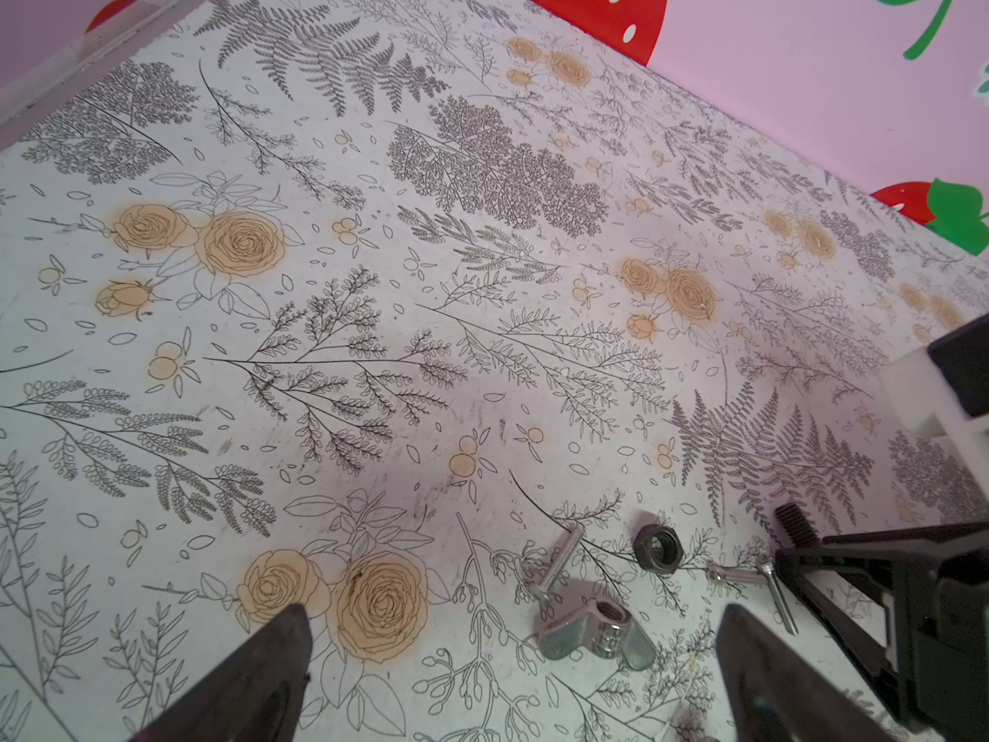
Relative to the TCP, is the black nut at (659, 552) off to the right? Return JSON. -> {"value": true}
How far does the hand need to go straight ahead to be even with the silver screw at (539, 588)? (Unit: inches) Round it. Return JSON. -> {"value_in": 3}
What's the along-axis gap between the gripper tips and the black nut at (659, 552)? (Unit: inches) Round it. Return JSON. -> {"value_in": 4}
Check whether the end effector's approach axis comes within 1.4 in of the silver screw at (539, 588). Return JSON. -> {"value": false}
